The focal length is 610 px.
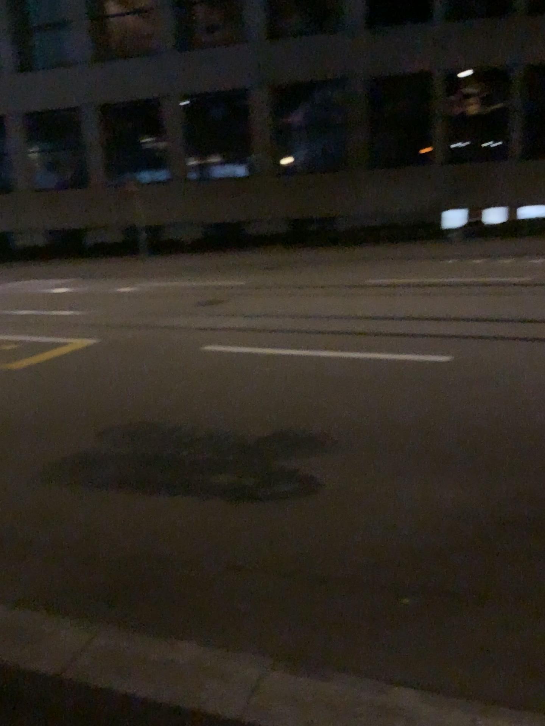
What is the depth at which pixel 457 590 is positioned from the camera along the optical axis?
8.81ft

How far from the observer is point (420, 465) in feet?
12.8

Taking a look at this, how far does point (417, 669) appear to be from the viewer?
2.24 m

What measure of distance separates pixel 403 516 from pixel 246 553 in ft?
2.88

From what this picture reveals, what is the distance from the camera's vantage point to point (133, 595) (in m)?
2.80

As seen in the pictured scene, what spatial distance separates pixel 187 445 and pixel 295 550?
164 cm

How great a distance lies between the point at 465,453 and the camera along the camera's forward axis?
399 centimetres

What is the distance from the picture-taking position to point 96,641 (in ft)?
7.96

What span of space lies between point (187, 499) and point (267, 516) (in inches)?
21.8

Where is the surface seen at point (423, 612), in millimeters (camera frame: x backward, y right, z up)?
(-2559, 636, -1081)

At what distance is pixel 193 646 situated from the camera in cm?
238

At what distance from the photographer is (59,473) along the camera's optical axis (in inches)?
164

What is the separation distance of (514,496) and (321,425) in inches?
64.2

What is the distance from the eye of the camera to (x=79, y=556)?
10.4ft

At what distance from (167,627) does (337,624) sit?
2.34ft

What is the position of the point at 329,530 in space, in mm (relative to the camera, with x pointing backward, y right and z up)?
(-3238, 308, -931)

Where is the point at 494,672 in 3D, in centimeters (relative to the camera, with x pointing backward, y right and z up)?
(-221, 81, -115)
